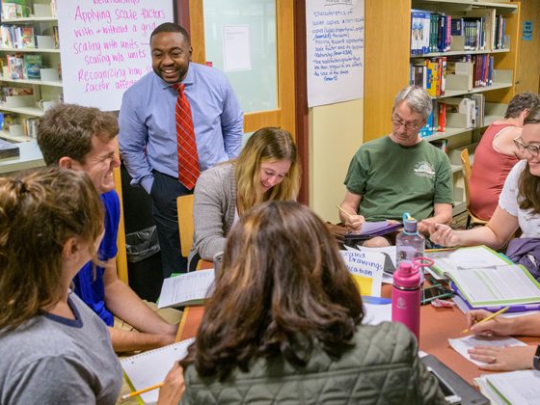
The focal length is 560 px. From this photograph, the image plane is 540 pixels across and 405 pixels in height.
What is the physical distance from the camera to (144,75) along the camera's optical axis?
2990 millimetres

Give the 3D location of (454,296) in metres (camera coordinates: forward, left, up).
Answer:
(1.68, -0.55, -0.28)

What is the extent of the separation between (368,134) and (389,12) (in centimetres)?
89

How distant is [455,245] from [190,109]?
1.48 meters

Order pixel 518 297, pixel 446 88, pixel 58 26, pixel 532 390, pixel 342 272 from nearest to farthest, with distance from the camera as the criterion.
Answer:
1. pixel 342 272
2. pixel 532 390
3. pixel 518 297
4. pixel 58 26
5. pixel 446 88

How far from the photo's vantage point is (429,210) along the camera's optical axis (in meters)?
2.83

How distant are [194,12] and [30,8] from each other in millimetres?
859

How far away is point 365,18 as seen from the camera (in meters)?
4.13

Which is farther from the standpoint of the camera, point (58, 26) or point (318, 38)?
point (318, 38)

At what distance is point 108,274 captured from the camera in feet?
6.07

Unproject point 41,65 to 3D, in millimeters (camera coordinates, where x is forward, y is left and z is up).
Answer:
(3008, 1223, 737)

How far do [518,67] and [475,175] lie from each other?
137 inches

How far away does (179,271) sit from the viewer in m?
2.79

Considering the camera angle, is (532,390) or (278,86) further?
(278,86)

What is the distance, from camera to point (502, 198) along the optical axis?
2210 millimetres

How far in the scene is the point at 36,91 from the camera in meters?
3.10

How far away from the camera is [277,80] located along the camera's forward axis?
12.3ft

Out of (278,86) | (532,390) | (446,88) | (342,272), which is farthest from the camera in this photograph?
(446,88)

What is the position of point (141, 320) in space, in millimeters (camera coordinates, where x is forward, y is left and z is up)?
(1793, 411, -377)

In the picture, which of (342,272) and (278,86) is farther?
(278,86)

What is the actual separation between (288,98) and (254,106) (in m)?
0.31

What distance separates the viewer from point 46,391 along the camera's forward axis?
3.05 feet

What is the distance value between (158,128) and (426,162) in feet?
4.45
